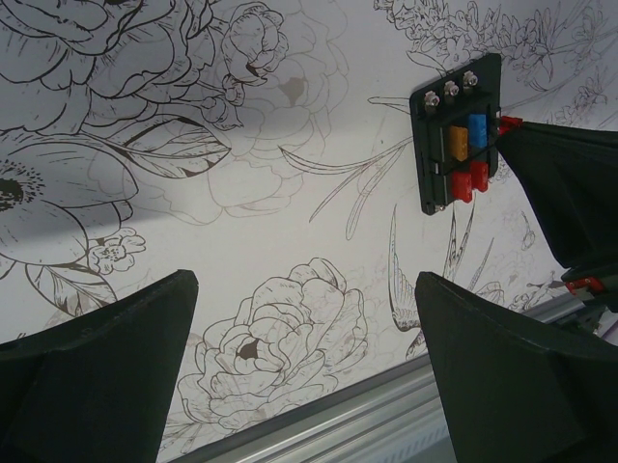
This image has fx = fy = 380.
Tell me how far into the scene the yellow fuse sits, measured from the camera.
Answer:
20.9 cm
does the fuse box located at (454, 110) fall within 25 cm of gripper tips
Answer:
Yes
need to line the fingers up with the yellow fuse, which way, left or right?
Answer:
Right
